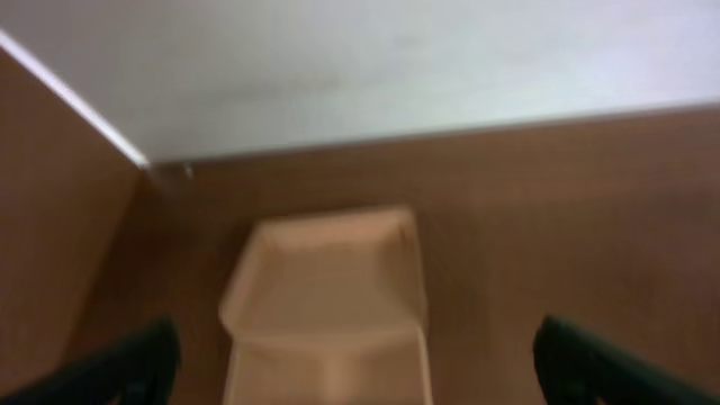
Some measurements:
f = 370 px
the cardboard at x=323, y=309 offset left or right of the jaws (inches; use signs: + is left): 2
the cardboard distance from viewpoint (inches): 19
